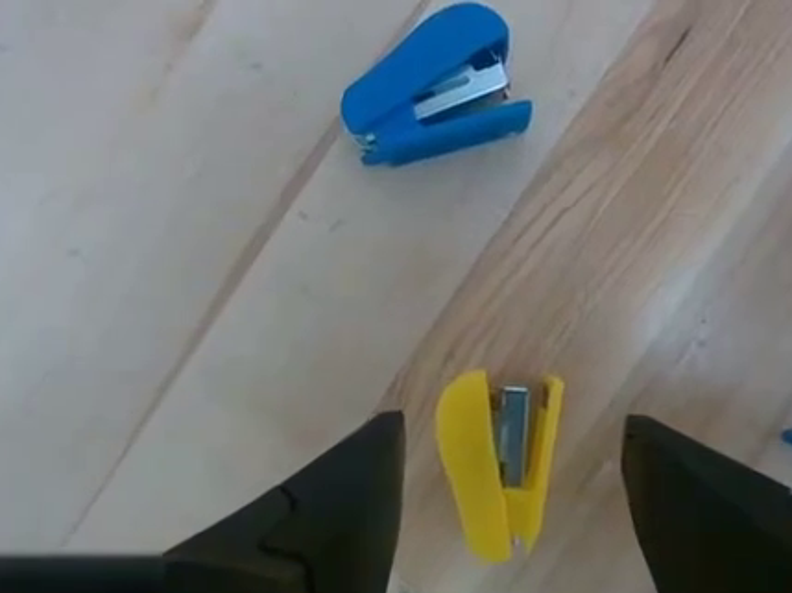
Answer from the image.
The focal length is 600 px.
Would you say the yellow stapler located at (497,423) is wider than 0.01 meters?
yes

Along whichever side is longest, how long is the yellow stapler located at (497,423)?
0.035 meters

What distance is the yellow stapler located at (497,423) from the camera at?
0.126 meters

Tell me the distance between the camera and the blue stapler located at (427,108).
0.127 meters

